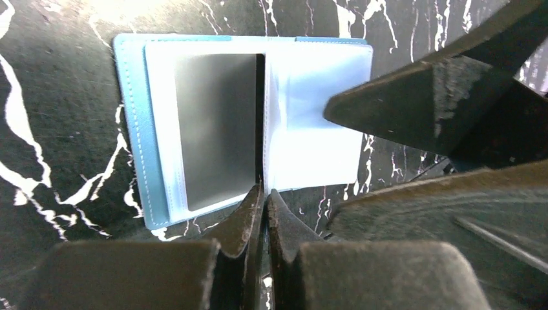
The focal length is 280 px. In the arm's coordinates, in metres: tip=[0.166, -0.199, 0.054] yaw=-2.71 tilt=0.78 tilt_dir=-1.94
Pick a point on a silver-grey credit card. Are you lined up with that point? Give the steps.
Silver-grey credit card: at (216, 129)
Going straight down, the gripper lands at: (231, 168)
Error right in the picture ≈ -0.008 m
Error up in the picture ≈ 0.027 m
Picture right, in the arm's axes = (cos(yaw), sin(yaw)) = (cos(-2.71), sin(-2.71)) = (-0.908, -0.418)
Picture up, in the arm's axes = (-sin(yaw), cos(yaw)) = (0.418, -0.908)
Move = error right · picture right + error up · picture up = -0.008 · (-0.908, -0.418) + 0.027 · (0.418, -0.908) = (0.019, -0.021) m
Goal = tip + move = (0.166, -0.199) + (0.019, -0.021) = (0.185, -0.220) m
Distance to move = √(0.019² + (-0.021)²) = 0.028 m
Lined up (within 0.02 m)? 0.028 ≥ 0.02, so no
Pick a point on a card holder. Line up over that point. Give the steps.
Card holder: at (316, 97)
Going straight down, the gripper lands at: (231, 168)
Error right in the picture ≈ 0.059 m
Error up in the picture ≈ 0.041 m
Picture right, in the arm's axes = (cos(yaw), sin(yaw)) = (cos(-2.71), sin(-2.71)) = (-0.908, -0.418)
Picture up, in the arm's axes = (-sin(yaw), cos(yaw)) = (0.418, -0.908)
Move = error right · picture right + error up · picture up = 0.059 · (-0.908, -0.418) + 0.041 · (0.418, -0.908) = (-0.036, -0.062) m
Goal = tip + move = (0.166, -0.199) + (-0.036, -0.062) = (0.130, -0.261) m
Distance to move = √((-0.036)² + (-0.062)²) = 0.072 m
Already lined up (within 0.02 m)? 0.072 ≥ 0.02, so no
